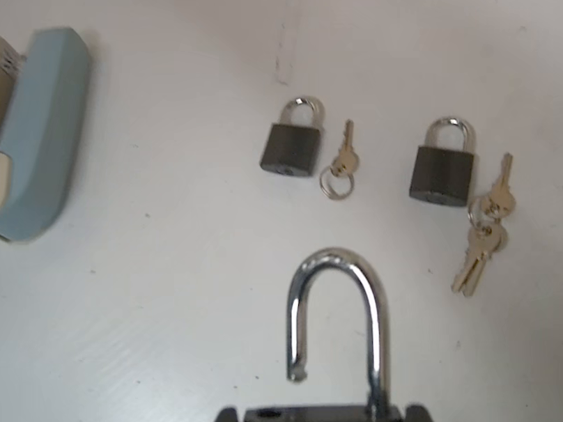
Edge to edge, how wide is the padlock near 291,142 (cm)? 3.2 centimeters.
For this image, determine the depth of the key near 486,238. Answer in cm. 24.8 centimeters.
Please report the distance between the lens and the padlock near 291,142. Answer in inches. 11.3 inches.
